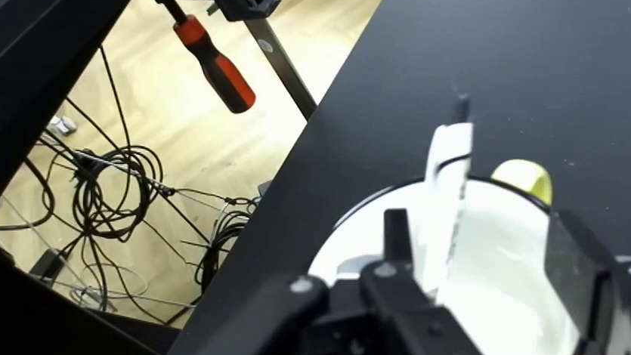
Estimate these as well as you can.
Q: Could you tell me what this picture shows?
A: A dark gripper holds a slim white object over a round white container with a dark rim on a black table, with tangled cables and a red and black handle visible off to the left over a pale wood-look floor.
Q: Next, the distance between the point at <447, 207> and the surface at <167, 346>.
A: 59.8 cm
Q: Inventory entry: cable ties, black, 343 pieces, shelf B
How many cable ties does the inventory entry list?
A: The entry lists 343 pieces.
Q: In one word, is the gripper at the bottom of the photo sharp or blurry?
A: Blurry
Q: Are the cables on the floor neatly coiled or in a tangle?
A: They are in a loose, messy tangle.
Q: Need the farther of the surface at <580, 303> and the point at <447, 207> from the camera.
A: the point at <447, 207>
